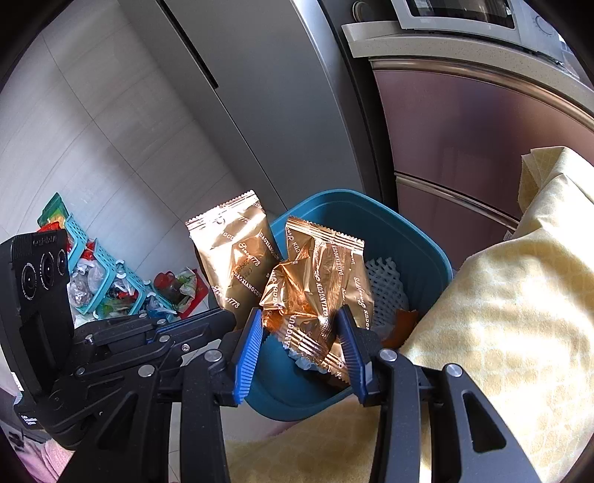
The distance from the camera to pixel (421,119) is 0.372m.
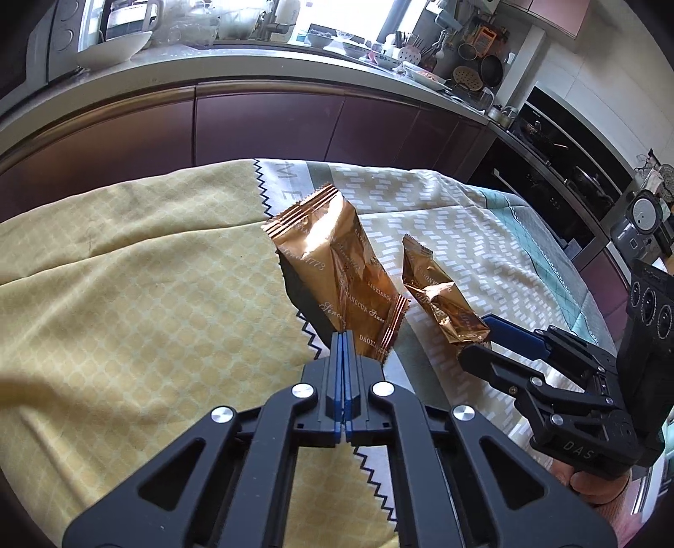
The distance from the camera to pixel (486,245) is 0.277m.
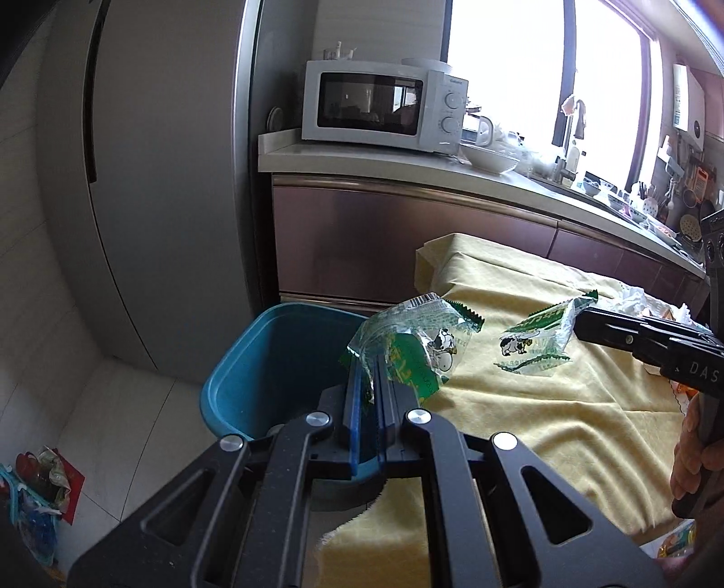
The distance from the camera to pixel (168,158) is 0.430m.
